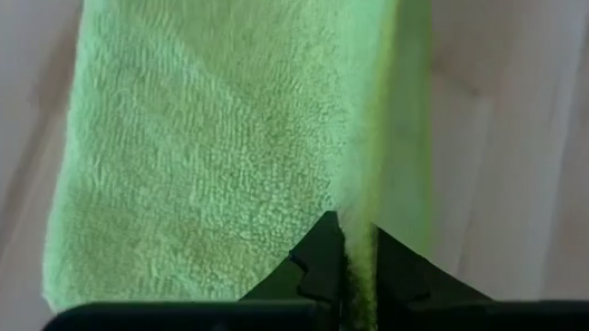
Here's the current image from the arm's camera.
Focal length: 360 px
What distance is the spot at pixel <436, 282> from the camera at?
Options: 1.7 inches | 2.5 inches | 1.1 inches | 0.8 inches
2.5 inches

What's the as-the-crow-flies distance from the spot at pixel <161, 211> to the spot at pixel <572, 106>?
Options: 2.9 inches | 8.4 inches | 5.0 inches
8.4 inches

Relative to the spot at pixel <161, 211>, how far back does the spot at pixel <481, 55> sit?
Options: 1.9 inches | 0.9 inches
1.9 inches

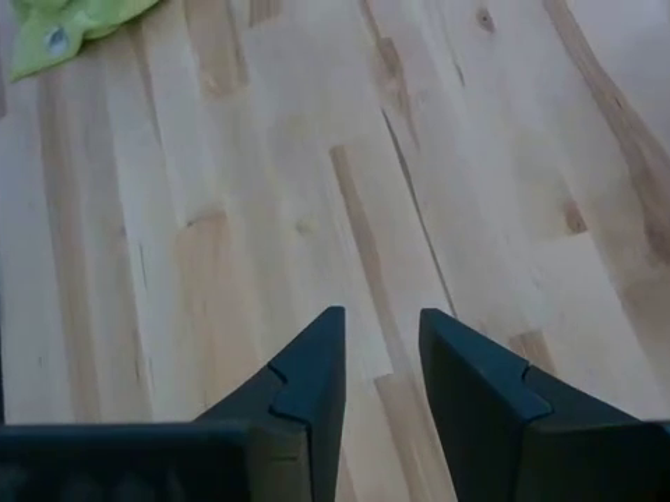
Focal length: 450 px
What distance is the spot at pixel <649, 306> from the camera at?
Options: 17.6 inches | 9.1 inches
9.1 inches

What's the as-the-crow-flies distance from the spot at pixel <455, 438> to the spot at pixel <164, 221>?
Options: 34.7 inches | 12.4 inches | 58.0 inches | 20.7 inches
12.4 inches

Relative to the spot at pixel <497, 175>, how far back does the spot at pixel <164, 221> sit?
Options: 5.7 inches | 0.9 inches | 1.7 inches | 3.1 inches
3.1 inches

